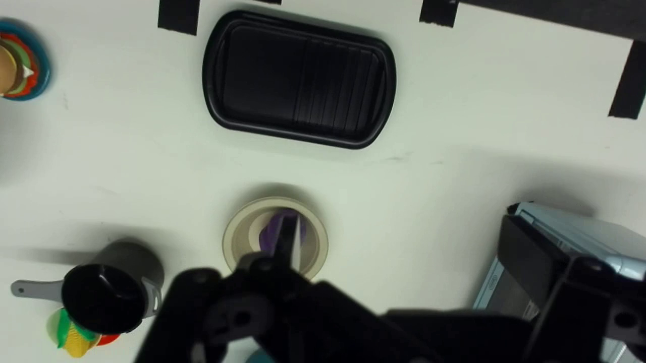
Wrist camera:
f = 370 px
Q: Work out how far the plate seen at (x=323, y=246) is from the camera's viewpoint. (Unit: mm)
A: 558 mm from the camera.
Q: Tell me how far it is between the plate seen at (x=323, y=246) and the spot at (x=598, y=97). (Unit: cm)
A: Close to 47.6 cm.
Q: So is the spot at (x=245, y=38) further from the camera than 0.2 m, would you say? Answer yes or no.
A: Yes
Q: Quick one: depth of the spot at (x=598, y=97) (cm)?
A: Depth: 56.4 cm.
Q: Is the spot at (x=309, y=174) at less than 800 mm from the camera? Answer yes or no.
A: Yes
